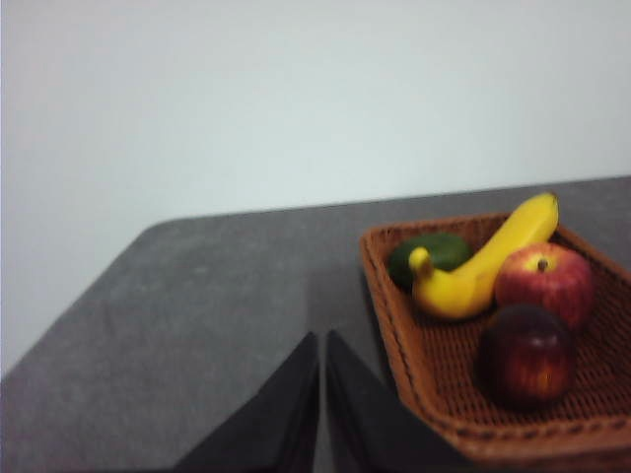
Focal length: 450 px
1. Compute the depth of pixel (158,142) in camera coordinates. Use a full sentence.
The distance between the lens and pixel (158,142) is 27.2 inches.
2. what depth is pixel (330,121) at
Use a full sentence.
The distance from the camera to pixel (330,121) is 27.3 inches.
3. Report the depth value at pixel (349,414). Use a full sentence.
The camera is separated from pixel (349,414) by 3.3 inches.
4. please estimate depth for pixel (51,206)
Use a full sentence.
The z-distance from the camera to pixel (51,206) is 28.2 inches.
